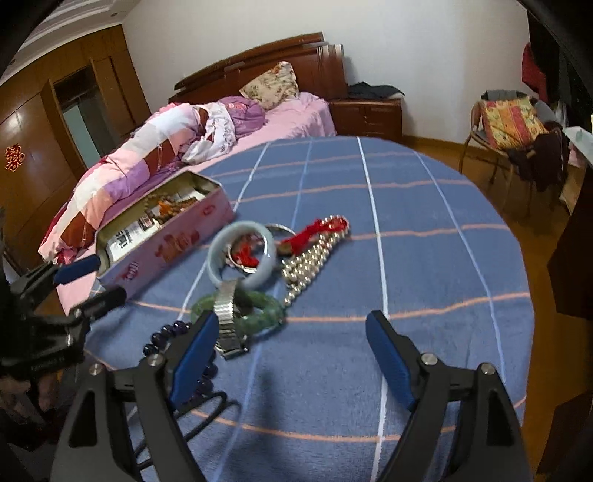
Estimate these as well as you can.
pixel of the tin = (166, 248)
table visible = Yes
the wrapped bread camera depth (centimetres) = Can't see any wrapped bread
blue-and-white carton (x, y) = Can't see any blue-and-white carton
